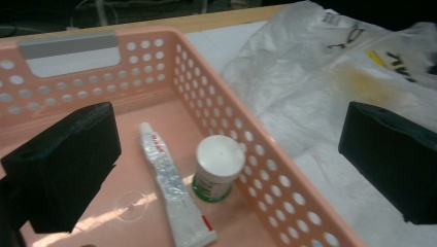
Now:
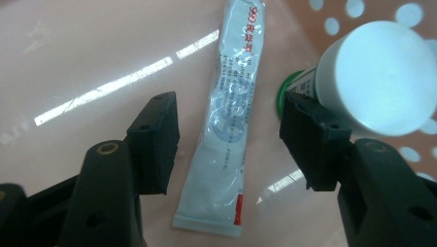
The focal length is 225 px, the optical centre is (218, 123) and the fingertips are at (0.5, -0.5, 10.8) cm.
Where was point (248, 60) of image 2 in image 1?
[164, 155]
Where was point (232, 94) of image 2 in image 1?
[166, 172]
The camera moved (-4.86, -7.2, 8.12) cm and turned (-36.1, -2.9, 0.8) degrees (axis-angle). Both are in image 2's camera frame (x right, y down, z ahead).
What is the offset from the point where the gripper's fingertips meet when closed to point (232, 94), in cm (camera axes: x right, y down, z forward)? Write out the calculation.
Match in image 1: (166, 172)
Lens distortion: small
Without the rotation = (166, 172) rotated by (36.1, 2.9, -0.8) degrees = (175, 25)
Disparity in y = 25 - 94 = -69 px
Pixels from centre = 25 - 123 = -98 px
Depth = (focal length * move down - pixels from centre * move ahead) / disparity = (225 * (-7.2) - (-98) * 8.12) / (-69) = (-1620 - (-795.76)) / (-69) = -824.24 / (-69) = 11.9 cm
Right of the camera = (x - centre x) * depth / focal length = (232 - 218) * 11.9 / 225 = 0.7 cm
Down from the camera = (y - centre y) * depth / focal length = (94 - 123) * 11.9 / 225 = -1.5 cm
From the fingertips = (right, down, depth) - fingertips = (0.7, -1.5, 11.9) - (0.5, -0.5, 10.8) = (0.2, -1.0, 1.1) cm
Between the fingers? maybe
